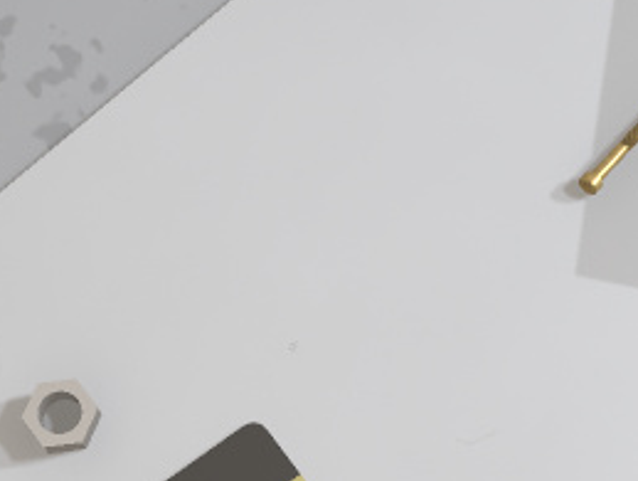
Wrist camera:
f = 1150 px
[INFO] the bolt at (621,149) depth: 9.9 in.
[INFO] the point at (348,349) depth: 9.3 in.
[INFO] the nut at (52,395) depth: 8.7 in.
[INFO] the point at (466,257) depth: 9.6 in.
[INFO] the point at (176,181) depth: 9.7 in.
